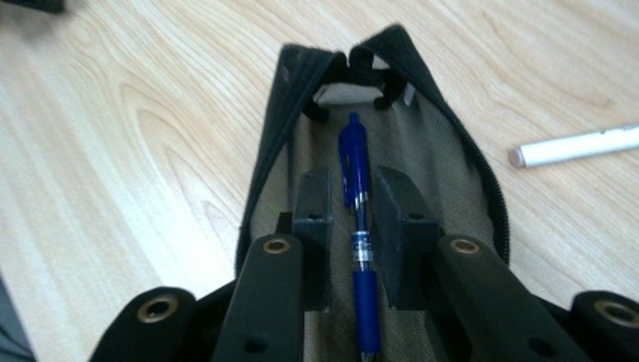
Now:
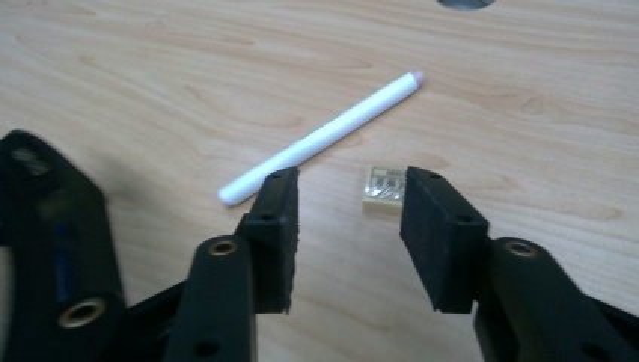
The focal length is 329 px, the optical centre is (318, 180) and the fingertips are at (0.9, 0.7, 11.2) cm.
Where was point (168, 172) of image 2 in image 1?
[454, 102]
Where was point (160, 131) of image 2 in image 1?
[450, 54]
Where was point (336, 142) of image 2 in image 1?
out of view
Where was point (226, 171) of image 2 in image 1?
[515, 126]
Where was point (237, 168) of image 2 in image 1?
[528, 128]
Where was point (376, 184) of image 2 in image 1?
out of view
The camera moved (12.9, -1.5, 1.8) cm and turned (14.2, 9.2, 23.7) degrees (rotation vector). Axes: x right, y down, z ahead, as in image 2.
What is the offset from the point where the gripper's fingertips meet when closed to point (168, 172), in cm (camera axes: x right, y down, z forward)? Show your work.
In image 1: (454, 102)
Lens distortion: small
Without the rotation = (454, 102) rotated by (-14.2, -9.2, -23.7) degrees = (370, 151)
Parallax in x = 370 − 168 = 202 px
Pixels from centre = 370 − 318 = 52 px
Depth = (focal length × move right − pixels from centre × move ahead) / parallax = (329 × 12.9 − 52 × 1.8) / 202 = (4244.1 − 93.6) / 202 = 4150.5 / 202 = 20.5 cm
Right of the camera ≈ -9.5 cm
Down from the camera ≈ -0.5 cm
From the fingertips = (right, down, depth) − fingertips = (-9.5, -0.5, 20.5) − (0.9, 0.7, 11.2) = (-10.4, -1.2, 9.3) cm
Between the fingers? no
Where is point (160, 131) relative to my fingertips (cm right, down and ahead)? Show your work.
In image 1: (450, 54)
Lens distortion: small
Without the rotation = (450, 54) rotated by (-14.2, -9.2, -23.7) degrees = (347, 115)
Parallax in x = 347 − 160 = 187 px
Pixels from centre = 347 − 318 = 29 px
Depth = (focal length × move right − pixels from centre × move ahead) / parallax = (329 × 12.9 − 29 × 1.8) / 187 = (4244.1 − 52.2) / 187 = 4191.9 / 187 = 22.4 cm
Right of the camera = (x − centre x) × depth / focal length = (160 − 318) × 22.4 / 329 = -10.8 cm
Down from the camera = (y − centre y) × depth / focal length = (131 − 180) × 22.4 / 329 = -3.3 cm
From the fingertips = (right, down, depth) − fingertips = (-10.8, -3.3, 22.4) − (0.9, 0.7, 11.2) = (-11.7, -4.0, 11.2) cm
Between the fingers? no
